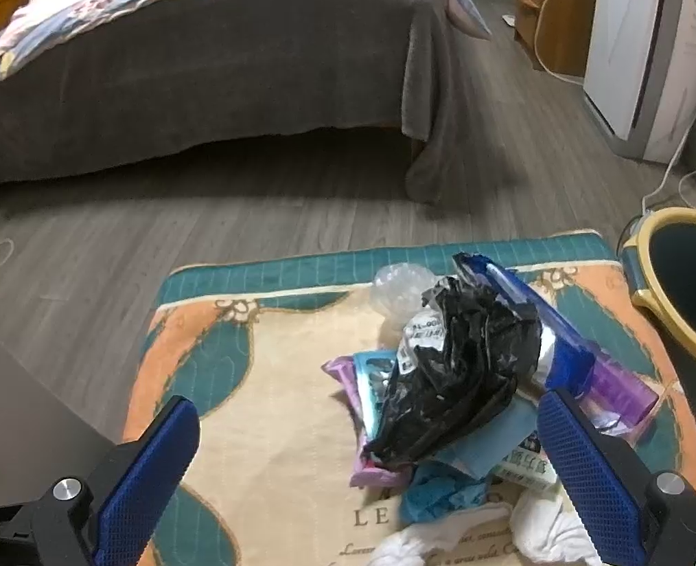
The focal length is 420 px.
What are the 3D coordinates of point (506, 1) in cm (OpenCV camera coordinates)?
(111.5, -203.0, 238.5)

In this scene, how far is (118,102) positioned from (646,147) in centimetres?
139.5

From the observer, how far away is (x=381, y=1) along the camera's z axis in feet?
2.095

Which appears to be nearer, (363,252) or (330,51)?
(363,252)

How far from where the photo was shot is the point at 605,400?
0.293 metres

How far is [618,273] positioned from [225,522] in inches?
17.63

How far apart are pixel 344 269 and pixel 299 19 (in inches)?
22.08

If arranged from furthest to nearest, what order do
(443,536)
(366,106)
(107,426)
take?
(366,106) > (107,426) > (443,536)

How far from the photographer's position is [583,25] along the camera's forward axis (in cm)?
119.3

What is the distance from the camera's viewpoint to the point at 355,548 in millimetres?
260

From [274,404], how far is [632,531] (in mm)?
321

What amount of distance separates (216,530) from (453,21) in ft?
2.914

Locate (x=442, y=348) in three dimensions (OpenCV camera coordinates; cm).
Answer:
(5.3, 3.7, 23.1)

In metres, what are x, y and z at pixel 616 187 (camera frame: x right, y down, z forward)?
(0.660, -0.235, 0.871)

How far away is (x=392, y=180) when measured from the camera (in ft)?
3.059

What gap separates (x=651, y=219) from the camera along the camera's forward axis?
0.405 meters

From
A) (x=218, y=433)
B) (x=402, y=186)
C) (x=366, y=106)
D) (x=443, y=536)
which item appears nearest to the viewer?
(x=443, y=536)

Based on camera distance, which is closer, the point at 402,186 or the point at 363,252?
the point at 363,252

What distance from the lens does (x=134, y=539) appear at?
6.7 cm

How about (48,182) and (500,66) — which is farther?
(500,66)

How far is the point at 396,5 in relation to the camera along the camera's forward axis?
24.90 inches

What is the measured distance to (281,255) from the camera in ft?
2.632

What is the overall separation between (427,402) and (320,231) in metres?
0.648
